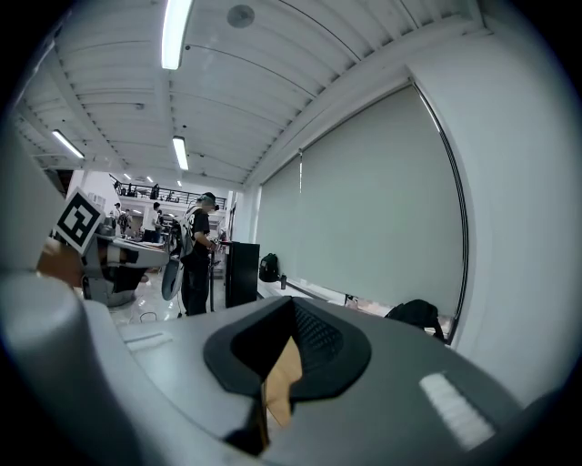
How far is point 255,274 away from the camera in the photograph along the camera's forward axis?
1.75m

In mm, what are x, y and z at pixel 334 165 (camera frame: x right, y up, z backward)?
(465, 755, -1448)

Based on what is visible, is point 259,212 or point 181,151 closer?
point 181,151

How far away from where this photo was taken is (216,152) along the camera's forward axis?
2.44 m

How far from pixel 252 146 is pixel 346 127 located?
5.969 feet

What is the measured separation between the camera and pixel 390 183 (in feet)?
3.08

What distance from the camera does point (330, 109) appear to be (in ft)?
4.17

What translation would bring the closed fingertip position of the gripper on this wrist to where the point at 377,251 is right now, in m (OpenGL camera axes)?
(0.684, -0.113, -0.888)

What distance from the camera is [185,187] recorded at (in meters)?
5.34

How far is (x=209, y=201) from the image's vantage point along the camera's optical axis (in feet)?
4.56

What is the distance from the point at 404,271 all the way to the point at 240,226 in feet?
12.99

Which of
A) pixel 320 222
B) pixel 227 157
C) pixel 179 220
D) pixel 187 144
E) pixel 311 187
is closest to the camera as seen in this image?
pixel 179 220

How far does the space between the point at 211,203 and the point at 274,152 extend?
5.088 ft

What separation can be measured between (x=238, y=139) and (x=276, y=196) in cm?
128.9

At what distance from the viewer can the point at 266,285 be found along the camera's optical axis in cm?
213.4

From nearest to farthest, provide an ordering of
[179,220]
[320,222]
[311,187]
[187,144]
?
[179,220] → [320,222] → [311,187] → [187,144]

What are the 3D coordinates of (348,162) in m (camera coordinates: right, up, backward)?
(0.573, 0.713, -1.282)

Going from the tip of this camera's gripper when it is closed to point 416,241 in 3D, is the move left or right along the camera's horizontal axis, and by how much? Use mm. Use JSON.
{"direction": "right", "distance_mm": 859}

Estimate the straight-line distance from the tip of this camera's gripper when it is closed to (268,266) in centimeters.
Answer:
226.4

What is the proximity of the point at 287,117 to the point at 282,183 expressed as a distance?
110.5 cm

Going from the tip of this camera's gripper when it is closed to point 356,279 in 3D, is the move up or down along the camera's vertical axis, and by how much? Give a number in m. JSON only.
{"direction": "down", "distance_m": 0.379}

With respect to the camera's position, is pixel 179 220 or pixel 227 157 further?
pixel 227 157

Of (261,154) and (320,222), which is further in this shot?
(261,154)

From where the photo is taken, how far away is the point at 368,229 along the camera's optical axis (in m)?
1.08

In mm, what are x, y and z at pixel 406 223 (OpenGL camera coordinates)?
(819, 55, -834)

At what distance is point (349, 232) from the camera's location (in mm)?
1231

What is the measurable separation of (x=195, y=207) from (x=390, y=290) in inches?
75.50
